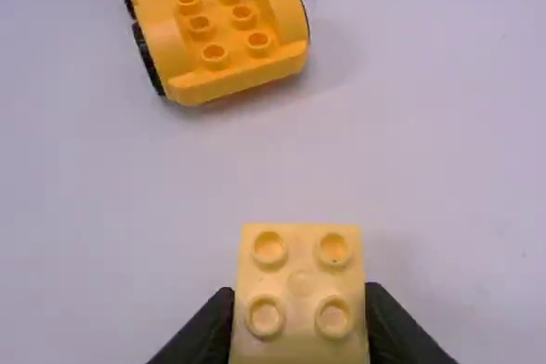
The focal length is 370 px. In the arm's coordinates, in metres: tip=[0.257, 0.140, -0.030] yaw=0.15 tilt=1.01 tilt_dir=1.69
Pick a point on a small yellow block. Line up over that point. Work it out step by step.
Small yellow block: pixel (299, 283)
Spot straight below the gripper: (300, 305)
Gap right in the image ≈ -0.001 m
Gap up in the image ≈ 0.003 m
Image right, in the arm's axes = (cos(yaw), sin(yaw)) = (cos(0.15), sin(0.15)) = (0.989, 0.149)
Image up, in the arm's axes = (-sin(yaw), cos(yaw)) = (-0.149, 0.989)
Move = gap right × image right + gap up × image up = -0.001 × (0.989, 0.149) + 0.003 × (-0.149, 0.989) = (-0.001, 0.003) m
New position = tip + move = (0.257, 0.140) + (-0.001, 0.003) = (0.256, 0.143) m
Length of the move = √((-0.001)² + 0.003²) = 0.003 m
Already lined up (within 0.02 m)? 0.003 < 0.02, so yes
